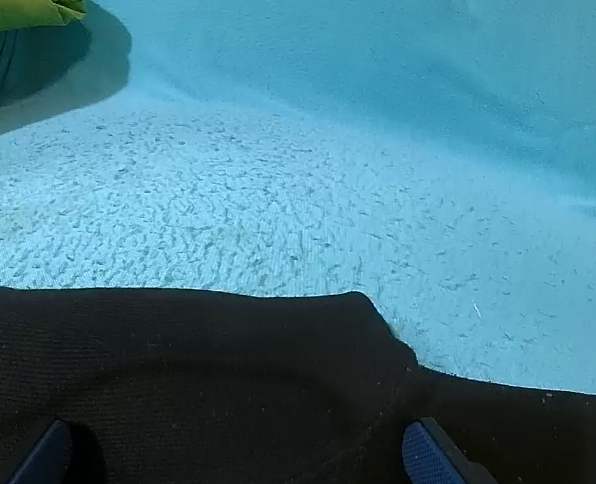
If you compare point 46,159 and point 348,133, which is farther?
point 348,133

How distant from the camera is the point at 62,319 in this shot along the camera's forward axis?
104mm

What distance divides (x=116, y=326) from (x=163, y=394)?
0.088 ft

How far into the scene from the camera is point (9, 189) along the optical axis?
0.219 m

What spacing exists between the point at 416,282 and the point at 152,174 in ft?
0.621

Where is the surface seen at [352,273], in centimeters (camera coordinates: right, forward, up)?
(2.9, 20.3, -1.6)

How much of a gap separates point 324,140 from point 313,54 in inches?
6.61

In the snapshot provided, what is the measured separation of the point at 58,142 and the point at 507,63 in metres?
0.576

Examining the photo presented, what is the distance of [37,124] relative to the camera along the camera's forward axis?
35.3 centimetres

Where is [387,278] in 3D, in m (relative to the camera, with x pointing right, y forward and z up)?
(0.048, 0.206, -0.019)

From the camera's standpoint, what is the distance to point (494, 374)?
16.3cm

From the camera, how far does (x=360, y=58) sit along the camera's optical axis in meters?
0.484

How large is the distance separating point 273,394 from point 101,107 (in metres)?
0.446

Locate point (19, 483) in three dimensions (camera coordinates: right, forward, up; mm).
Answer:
(-57, 54, -48)

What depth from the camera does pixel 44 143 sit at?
301mm

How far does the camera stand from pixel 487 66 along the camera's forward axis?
1.569 ft

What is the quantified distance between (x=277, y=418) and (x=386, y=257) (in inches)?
5.58

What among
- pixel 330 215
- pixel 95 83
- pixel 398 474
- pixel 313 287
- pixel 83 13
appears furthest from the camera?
pixel 95 83

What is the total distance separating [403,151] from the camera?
437 millimetres

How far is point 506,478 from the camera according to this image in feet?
0.328

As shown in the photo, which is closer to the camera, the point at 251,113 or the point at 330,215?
the point at 330,215

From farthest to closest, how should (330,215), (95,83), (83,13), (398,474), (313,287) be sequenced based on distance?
(95,83) → (83,13) → (330,215) → (313,287) → (398,474)

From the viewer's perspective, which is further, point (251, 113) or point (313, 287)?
point (251, 113)
